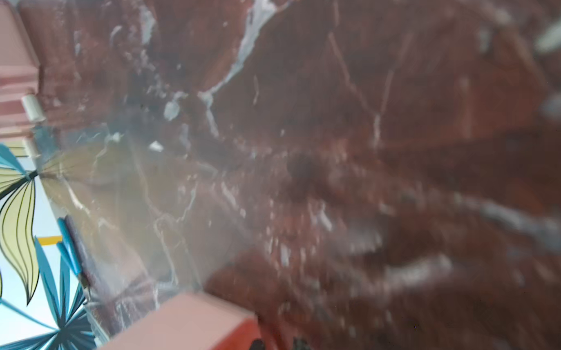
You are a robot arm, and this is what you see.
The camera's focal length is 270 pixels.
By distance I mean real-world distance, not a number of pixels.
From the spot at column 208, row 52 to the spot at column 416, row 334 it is 10cm.
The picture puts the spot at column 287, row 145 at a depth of 8cm.
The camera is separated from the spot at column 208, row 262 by 13cm.
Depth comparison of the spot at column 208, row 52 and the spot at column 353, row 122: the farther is the spot at column 208, row 52.
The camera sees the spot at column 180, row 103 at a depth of 11cm.
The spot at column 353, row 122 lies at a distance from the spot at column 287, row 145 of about 2cm.
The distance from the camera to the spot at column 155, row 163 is 14cm.
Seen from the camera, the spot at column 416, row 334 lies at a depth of 7cm.
